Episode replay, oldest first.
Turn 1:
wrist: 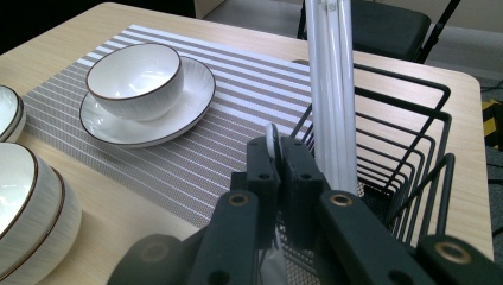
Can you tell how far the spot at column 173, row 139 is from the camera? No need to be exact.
Roughly 13 inches.
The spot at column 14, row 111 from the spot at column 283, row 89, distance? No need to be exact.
Roughly 15 inches.
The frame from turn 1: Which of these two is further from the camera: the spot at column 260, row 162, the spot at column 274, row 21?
The spot at column 274, row 21.
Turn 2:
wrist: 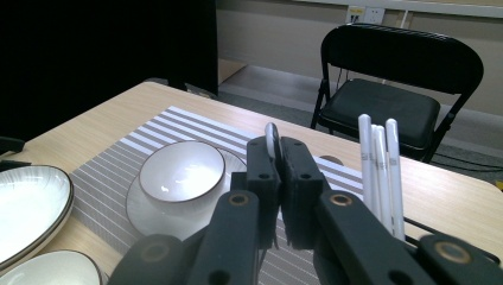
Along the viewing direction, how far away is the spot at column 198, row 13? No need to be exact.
Roughly 55 inches.
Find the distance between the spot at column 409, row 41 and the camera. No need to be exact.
Roughly 27 inches.
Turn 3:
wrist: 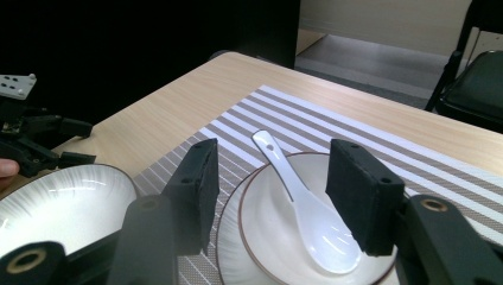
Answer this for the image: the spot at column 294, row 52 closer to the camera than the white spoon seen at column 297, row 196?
No.
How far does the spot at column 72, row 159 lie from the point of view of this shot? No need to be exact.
Roughly 13 inches.
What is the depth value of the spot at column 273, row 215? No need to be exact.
Roughly 9 inches.
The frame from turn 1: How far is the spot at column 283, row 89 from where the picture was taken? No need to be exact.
Roughly 15 inches.
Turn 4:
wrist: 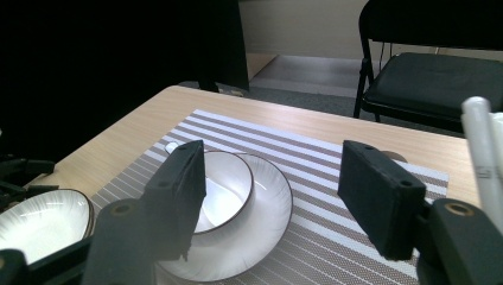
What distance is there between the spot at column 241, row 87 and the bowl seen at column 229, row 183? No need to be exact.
Roughly 54 inches.
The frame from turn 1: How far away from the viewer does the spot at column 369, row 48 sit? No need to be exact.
Roughly 34 inches.
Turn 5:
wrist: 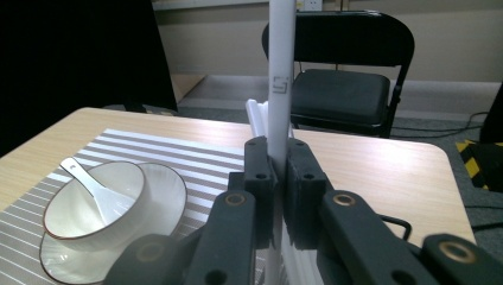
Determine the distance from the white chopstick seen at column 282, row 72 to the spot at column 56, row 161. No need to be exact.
Roughly 23 inches.
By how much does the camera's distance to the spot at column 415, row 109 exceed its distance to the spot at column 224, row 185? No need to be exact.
Roughly 45 inches.
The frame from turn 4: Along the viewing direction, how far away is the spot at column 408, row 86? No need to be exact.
Roughly 34 inches.
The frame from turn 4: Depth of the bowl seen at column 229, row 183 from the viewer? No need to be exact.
Roughly 13 inches.
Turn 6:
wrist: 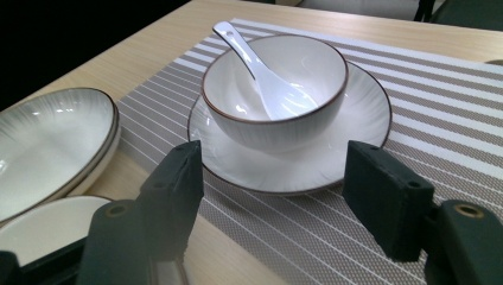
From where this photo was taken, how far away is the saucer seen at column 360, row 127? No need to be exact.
Roughly 9 inches.
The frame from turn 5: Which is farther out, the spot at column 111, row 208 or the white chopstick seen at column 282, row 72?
The spot at column 111, row 208.
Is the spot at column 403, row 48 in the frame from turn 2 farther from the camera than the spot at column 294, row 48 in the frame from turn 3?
No.
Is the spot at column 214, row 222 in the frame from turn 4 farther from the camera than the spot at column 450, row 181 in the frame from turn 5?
No.
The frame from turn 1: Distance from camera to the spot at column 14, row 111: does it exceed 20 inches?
No.
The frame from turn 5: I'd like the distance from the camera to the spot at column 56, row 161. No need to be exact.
Roughly 20 inches.
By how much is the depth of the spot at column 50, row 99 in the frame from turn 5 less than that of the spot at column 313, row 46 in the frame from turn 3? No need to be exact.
24 inches.
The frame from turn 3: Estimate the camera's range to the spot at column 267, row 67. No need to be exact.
Roughly 20 inches.
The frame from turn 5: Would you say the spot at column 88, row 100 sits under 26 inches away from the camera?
No.
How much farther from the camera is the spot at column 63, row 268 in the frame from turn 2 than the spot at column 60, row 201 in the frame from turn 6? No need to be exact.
4 inches.
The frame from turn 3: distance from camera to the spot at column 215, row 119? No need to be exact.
Roughly 16 inches.
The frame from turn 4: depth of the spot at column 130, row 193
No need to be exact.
Roughly 16 inches.
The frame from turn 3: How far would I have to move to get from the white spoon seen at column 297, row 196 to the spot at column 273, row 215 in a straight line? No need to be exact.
Roughly 1 inch.
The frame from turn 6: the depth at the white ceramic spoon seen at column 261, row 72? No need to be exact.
Roughly 9 inches.
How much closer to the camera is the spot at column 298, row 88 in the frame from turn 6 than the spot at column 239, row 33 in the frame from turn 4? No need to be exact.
45 inches.
